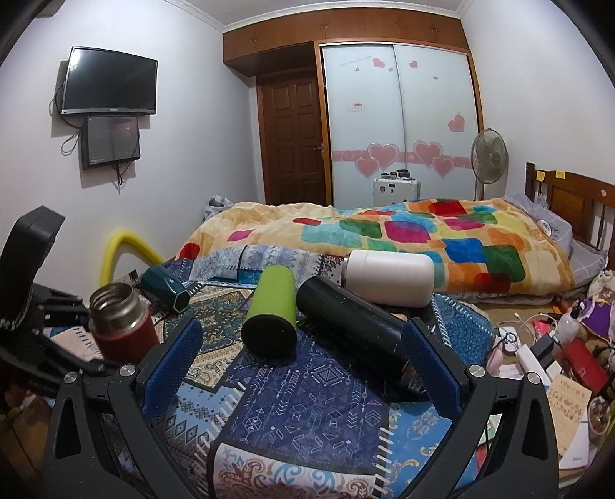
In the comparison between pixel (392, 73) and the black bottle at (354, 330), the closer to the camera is the black bottle at (354, 330).
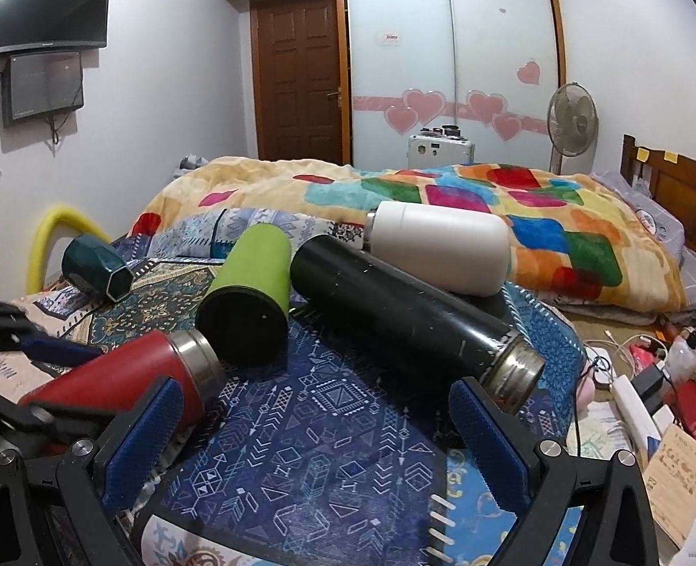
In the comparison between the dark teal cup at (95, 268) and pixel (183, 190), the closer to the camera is the dark teal cup at (95, 268).
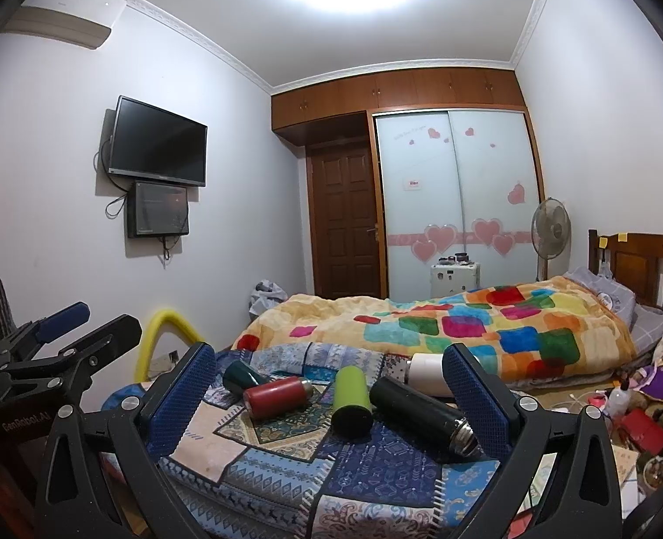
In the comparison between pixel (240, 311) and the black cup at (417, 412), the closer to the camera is the black cup at (417, 412).
